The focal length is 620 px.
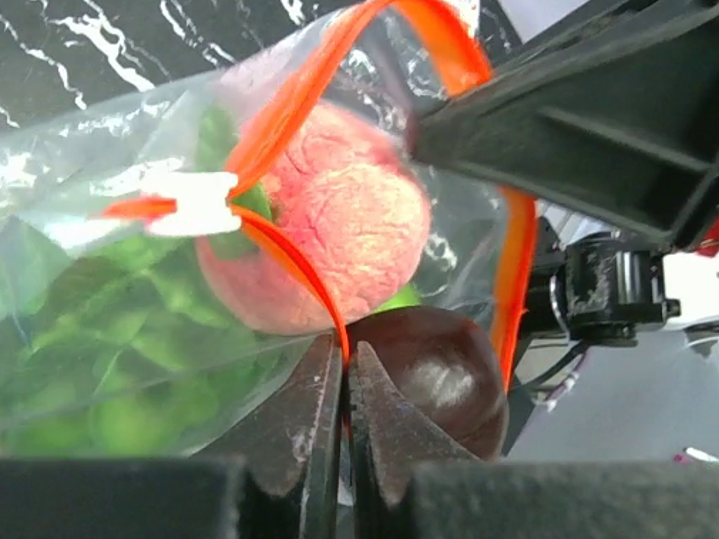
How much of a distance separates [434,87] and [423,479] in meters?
0.156

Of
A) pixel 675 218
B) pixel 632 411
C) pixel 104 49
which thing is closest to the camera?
pixel 675 218

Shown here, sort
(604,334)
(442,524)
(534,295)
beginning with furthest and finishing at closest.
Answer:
1. (534,295)
2. (604,334)
3. (442,524)

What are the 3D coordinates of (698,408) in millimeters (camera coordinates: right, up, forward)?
(428, -176, 777)

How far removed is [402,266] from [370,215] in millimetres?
18

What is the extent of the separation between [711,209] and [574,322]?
1.062ft

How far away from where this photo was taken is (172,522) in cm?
3.2

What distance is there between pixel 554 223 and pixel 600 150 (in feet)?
1.570

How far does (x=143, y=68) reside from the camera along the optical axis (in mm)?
395

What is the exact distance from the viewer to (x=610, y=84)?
0.541 feet

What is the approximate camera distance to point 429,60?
0.172 m

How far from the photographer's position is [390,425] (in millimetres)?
90

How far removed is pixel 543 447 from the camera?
57.9 centimetres

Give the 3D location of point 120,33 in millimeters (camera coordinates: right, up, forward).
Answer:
(-152, 151, 389)

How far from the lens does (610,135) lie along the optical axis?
168mm

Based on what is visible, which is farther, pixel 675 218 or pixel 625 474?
pixel 675 218

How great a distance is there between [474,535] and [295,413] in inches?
2.60

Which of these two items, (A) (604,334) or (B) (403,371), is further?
(A) (604,334)

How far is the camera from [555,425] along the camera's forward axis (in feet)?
1.956

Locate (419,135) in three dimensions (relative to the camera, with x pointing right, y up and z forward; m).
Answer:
(0.017, 0.038, 0.173)

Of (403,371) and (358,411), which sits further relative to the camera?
(403,371)

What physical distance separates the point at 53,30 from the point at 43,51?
1.6cm

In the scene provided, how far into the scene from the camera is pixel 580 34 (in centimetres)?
17.1
